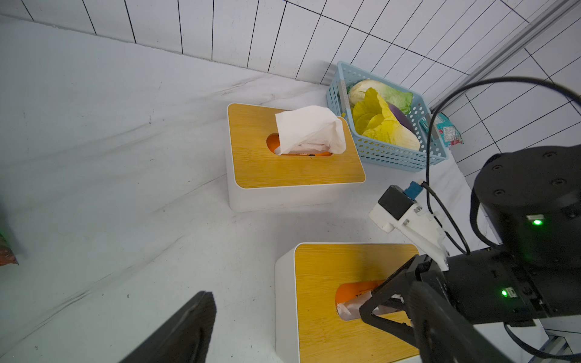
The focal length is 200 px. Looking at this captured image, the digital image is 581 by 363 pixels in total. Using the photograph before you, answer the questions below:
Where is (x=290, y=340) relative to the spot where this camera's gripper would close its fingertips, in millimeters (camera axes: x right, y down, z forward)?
(-12, 114, 132)

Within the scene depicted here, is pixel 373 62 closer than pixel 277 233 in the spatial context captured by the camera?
No

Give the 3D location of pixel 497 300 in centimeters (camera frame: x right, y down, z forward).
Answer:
(14.9, 8.4, 15.5)

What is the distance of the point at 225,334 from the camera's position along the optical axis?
257mm

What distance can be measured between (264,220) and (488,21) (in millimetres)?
742

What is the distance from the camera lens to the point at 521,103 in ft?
1.952

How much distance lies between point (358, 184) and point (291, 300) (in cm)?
19.0

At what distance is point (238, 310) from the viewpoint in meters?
0.273

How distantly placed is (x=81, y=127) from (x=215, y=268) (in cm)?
26.3

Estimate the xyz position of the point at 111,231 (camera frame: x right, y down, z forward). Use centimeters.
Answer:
(-23.4, 5.7, 25.3)

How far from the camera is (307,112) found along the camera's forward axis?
0.840 ft

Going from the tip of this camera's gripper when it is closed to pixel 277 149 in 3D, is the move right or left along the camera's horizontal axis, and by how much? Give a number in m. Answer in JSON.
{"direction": "left", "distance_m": 0.033}

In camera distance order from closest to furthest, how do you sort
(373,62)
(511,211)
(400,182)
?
(511,211), (400,182), (373,62)

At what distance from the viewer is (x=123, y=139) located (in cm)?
30.1

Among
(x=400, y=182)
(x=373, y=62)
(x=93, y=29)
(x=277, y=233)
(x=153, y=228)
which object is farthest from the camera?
(x=373, y=62)

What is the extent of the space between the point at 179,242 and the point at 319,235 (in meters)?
0.219

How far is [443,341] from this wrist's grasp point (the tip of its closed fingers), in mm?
55

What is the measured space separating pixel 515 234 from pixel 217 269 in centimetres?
30.7

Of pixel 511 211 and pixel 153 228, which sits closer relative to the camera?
pixel 511 211

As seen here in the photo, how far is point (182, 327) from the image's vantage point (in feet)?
0.239

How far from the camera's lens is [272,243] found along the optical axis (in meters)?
0.328

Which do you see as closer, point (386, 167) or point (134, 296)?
point (134, 296)

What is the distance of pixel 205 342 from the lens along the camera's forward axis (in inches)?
3.44

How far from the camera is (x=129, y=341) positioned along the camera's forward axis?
22.2 cm

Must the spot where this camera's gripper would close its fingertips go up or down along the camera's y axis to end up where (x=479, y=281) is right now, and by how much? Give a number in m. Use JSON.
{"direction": "down", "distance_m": 0.025}

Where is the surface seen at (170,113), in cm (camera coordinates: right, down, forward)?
(-22.2, -11.0, 34.7)

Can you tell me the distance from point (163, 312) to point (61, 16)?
1.557 ft
